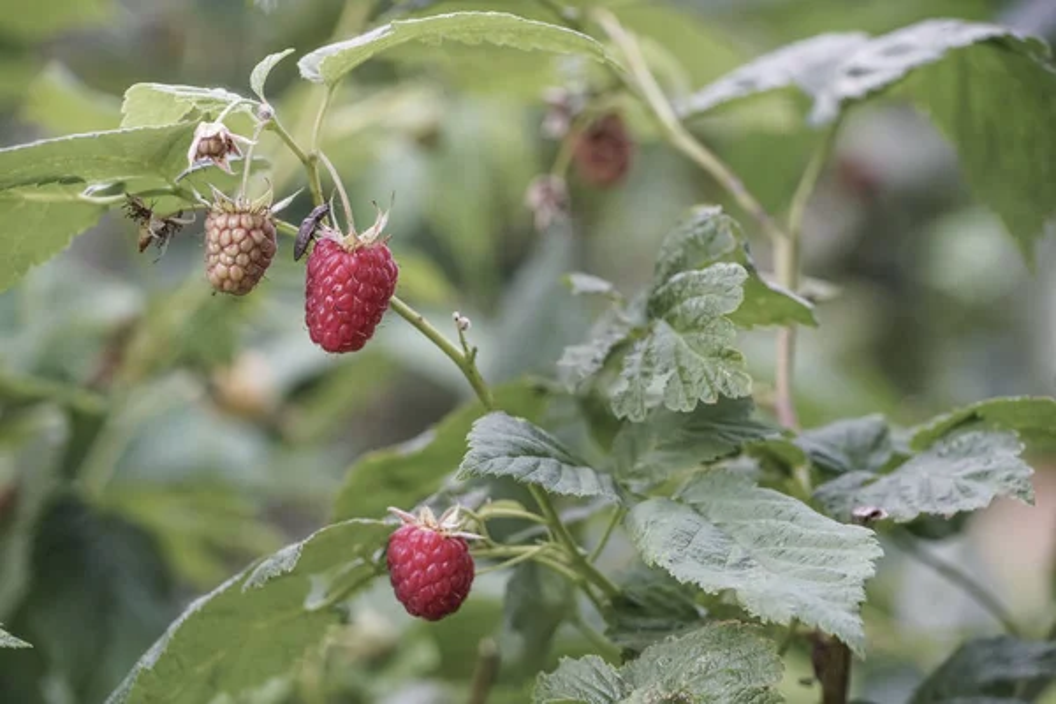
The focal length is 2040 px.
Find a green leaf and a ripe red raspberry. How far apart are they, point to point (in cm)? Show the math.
Green leaf: pixel (449, 30), depth ≈ 39.4 cm
Ripe red raspberry: pixel (347, 289), depth ≈ 39.5 cm
Offset across the image ≈ 5.4 cm
Depth offset = 39.5 - 39.4 = 0.1 cm
Total distance = √(offset across the image² + depth offset²) = √(5.4² + 0.1²) = 5.4 cm
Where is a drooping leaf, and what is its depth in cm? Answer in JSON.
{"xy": [942, 87], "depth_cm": 51.0}
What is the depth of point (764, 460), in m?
0.451
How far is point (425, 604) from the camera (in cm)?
40.0
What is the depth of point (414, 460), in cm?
47.4
